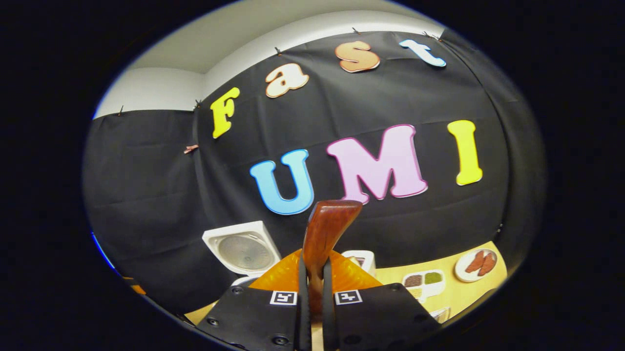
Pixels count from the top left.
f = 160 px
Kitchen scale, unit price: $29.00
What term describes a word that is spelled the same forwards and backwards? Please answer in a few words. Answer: A palindrome
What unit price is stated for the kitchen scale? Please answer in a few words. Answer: $29.00
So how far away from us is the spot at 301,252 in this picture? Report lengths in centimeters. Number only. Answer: 12.0
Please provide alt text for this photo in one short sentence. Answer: A gripper is seen through a fisheye lens in front of a dark curtain bearing colourful letters.
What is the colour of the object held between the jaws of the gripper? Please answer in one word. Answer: Brown
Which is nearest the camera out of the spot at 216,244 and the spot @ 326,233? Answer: spot @ 326,233
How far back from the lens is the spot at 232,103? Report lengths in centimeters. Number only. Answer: 77.0
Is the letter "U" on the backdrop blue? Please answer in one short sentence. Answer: Yes, the letter "U" is blue.
